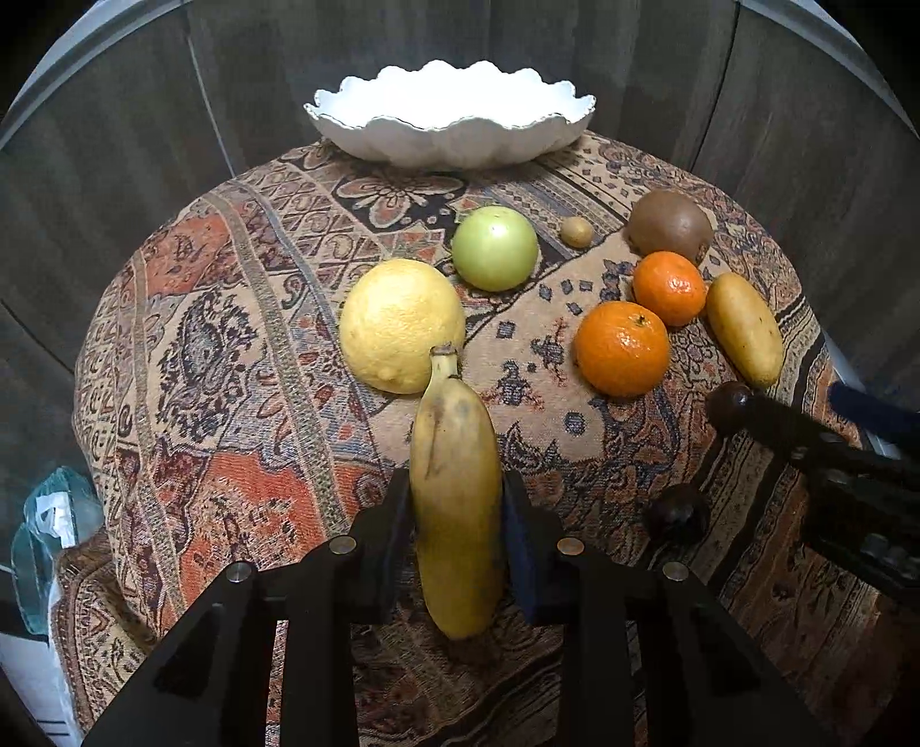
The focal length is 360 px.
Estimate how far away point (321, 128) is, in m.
0.22
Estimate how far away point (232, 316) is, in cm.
18.7
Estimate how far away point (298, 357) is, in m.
0.17
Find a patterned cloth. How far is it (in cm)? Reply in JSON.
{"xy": [228, 434], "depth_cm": 14.9}
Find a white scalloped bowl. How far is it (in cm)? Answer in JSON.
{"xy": [439, 115], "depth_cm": 31.9}
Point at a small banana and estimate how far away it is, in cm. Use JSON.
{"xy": [455, 465], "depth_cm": 10.3}
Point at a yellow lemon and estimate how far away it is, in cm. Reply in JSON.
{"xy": [403, 310], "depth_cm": 13.0}
